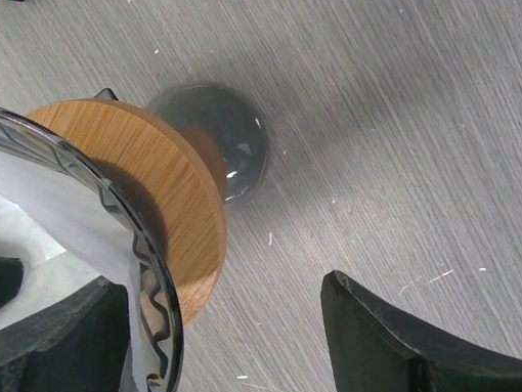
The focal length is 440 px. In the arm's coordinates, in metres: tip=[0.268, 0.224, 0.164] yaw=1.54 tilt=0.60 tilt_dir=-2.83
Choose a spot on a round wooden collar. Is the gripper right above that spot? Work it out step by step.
Round wooden collar: pixel (143, 155)
Where the gripper would land: (283, 180)
Offset right in the image ≈ -0.029 m
Offset up in the image ≈ 0.039 m
Image right, in the arm's axes = (cos(yaw), sin(yaw)) = (cos(1.54), sin(1.54)) = (0.031, 1.000)
Image up, in the arm's axes = (-sin(yaw), cos(yaw)) = (-1.000, 0.031)
Move = offset right × image right + offset up × image up = -0.029 × (0.031, 1.000) + 0.039 × (-1.000, 0.031) = (-0.040, -0.028) m
New position = tip + move = (0.268, 0.224) + (-0.040, -0.028) = (0.228, 0.196) m
Length of the move = √((-0.040)² + (-0.028)²) = 0.049 m
Lined up (within 0.02 m)? 0.049 ≥ 0.02, so no
